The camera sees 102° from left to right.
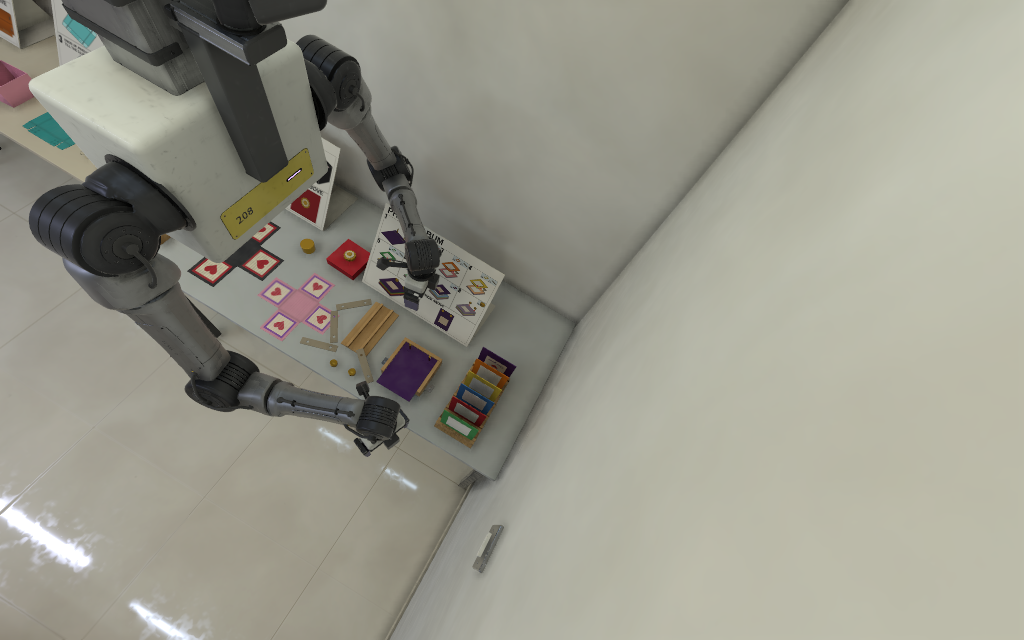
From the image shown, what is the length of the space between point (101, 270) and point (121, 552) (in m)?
1.684

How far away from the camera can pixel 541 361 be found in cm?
143.5

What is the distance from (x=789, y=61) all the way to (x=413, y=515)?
195.7 cm

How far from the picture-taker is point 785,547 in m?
0.197

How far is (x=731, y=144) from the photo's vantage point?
2.585 feet

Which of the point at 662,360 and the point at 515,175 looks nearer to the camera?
the point at 662,360

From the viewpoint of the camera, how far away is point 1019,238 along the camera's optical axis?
0.571 ft

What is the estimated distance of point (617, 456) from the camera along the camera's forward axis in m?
0.457

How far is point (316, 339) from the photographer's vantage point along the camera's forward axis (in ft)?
4.263

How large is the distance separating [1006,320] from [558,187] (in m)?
0.997

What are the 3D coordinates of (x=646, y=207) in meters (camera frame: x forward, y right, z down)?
(1.013, 0.325, -0.272)

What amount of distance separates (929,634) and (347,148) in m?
1.576

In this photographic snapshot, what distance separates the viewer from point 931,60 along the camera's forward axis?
1.017ft

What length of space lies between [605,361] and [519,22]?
0.683m

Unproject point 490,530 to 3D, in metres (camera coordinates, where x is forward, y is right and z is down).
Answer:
(0.848, -0.044, 0.426)

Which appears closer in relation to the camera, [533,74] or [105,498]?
[533,74]

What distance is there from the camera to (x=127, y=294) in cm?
60.7

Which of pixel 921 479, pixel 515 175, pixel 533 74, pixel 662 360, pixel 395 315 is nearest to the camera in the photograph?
pixel 921 479

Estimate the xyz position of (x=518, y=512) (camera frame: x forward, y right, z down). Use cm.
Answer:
(75.2, 1.2, 34.6)

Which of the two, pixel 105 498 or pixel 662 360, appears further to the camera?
pixel 105 498

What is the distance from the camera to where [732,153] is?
2.428 ft

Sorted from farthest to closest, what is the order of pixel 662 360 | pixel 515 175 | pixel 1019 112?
1. pixel 515 175
2. pixel 662 360
3. pixel 1019 112

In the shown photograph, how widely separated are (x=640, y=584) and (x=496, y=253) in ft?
4.045
